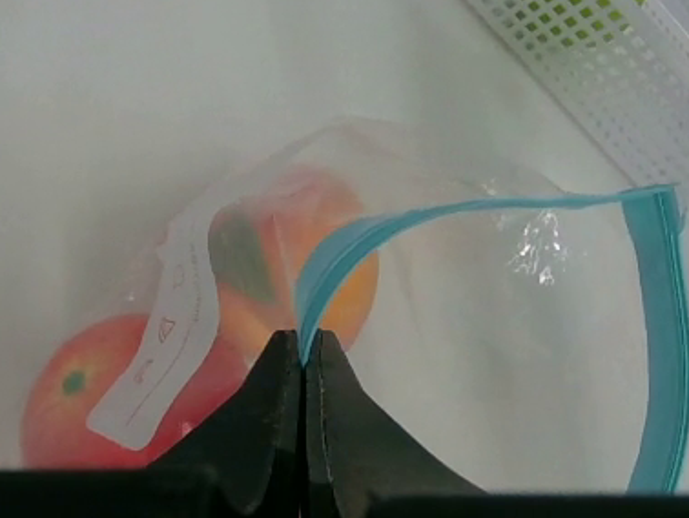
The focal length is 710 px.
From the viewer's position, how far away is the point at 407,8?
0.462 m

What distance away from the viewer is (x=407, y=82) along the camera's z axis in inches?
17.42

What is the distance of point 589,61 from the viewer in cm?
45.9

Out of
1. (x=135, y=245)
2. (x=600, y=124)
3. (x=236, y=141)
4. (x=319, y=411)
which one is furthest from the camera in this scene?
(x=600, y=124)

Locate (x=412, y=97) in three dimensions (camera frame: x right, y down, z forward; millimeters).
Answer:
(41, -99, 442)

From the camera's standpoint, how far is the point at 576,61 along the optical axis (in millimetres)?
466

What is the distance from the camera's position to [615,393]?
1.509 ft

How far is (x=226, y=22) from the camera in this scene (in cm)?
38.4

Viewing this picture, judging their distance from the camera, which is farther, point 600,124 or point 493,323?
point 600,124

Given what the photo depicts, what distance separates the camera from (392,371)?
0.376 m

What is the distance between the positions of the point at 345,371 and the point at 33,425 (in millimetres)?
197

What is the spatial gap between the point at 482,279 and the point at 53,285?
0.243m

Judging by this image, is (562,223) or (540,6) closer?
(540,6)

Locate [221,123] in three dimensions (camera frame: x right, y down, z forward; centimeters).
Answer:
(-6.4, -7.0, 36.4)

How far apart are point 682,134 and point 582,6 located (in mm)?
105

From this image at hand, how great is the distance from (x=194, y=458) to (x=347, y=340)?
28.3 centimetres

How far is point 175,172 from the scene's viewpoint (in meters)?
0.342

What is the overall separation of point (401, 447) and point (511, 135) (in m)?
0.418

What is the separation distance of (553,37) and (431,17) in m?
0.079

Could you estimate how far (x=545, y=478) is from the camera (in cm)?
40.9

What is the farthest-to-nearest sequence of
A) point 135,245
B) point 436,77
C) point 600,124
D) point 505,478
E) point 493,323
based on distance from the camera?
1. point 600,124
2. point 436,77
3. point 493,323
4. point 505,478
5. point 135,245

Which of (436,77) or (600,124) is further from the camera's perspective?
(600,124)

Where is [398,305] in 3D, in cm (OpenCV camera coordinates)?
(2.9, 2.5, 39.0)
